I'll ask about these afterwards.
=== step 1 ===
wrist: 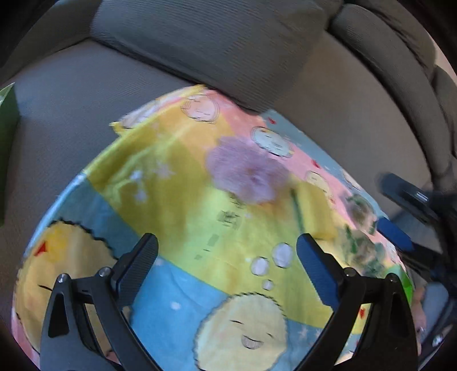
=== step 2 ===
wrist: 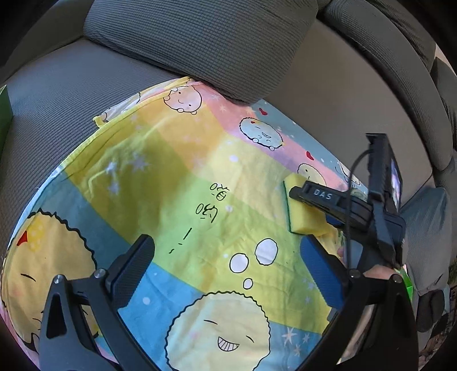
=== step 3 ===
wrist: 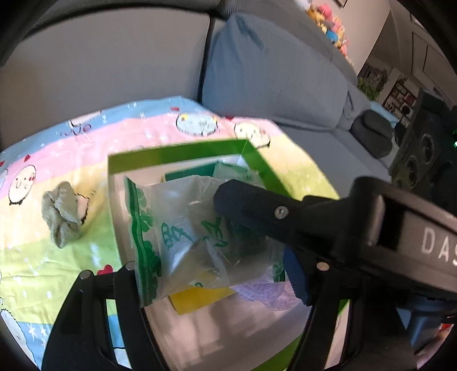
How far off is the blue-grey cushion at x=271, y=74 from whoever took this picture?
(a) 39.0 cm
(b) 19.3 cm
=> (a)
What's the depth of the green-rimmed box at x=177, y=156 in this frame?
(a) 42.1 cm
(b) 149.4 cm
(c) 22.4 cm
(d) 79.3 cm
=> (c)
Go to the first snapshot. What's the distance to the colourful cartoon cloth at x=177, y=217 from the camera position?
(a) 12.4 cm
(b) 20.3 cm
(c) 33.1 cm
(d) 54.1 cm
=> (b)
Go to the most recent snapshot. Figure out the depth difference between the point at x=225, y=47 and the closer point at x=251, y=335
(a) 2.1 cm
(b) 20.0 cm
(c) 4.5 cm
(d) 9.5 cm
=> (b)
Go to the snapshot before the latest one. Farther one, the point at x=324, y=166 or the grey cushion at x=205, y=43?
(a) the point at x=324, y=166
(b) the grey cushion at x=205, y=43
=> (a)
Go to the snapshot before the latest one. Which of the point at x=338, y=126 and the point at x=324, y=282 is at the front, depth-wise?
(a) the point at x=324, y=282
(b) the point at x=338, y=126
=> (a)
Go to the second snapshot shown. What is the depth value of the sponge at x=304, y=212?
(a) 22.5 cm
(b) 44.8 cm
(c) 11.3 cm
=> (a)
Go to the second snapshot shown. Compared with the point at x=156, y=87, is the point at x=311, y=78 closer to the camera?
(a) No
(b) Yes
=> (a)
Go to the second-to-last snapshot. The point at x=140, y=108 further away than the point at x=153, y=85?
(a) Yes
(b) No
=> (b)
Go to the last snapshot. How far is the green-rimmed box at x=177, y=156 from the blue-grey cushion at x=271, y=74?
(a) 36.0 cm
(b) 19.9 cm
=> (a)
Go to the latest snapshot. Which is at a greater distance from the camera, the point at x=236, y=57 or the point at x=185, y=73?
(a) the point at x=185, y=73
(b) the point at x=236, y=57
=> (a)
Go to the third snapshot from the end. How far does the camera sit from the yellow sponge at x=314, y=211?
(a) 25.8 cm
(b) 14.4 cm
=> (a)
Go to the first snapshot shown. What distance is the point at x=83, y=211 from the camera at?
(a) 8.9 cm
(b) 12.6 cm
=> (b)
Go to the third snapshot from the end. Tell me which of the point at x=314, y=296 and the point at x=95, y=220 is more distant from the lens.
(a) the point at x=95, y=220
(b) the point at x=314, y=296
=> (b)
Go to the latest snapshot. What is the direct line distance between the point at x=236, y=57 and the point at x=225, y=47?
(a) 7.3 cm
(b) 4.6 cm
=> (b)
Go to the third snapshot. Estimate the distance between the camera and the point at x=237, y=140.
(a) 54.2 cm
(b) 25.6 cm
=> (b)
